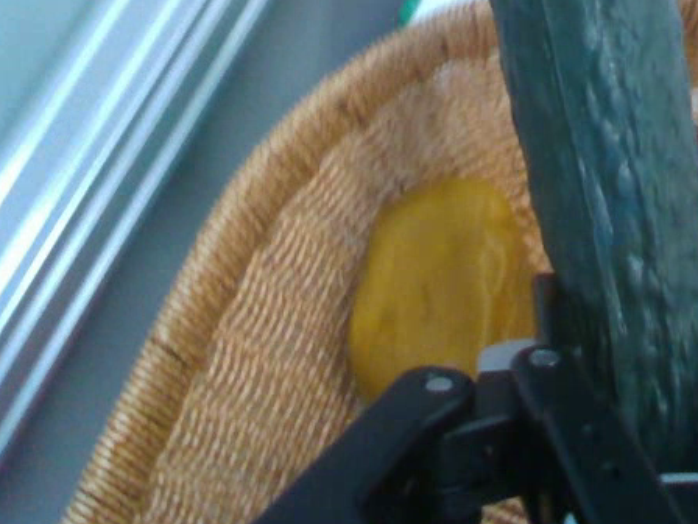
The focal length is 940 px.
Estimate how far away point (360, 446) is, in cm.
11.9
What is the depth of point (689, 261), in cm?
15.9
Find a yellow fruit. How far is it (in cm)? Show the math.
Pixel: (443, 293)
Opposite edges: (354, 304), (525, 260)
Size in the image = sqrt((525 - 354)^2 + (304 - 260)^2) = 177 px
Physical size: about 5.6 cm
Depth = focal length * physical size / size in the image = 940 * 5.6 / 177 = 29.7 cm
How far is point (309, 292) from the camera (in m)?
0.34
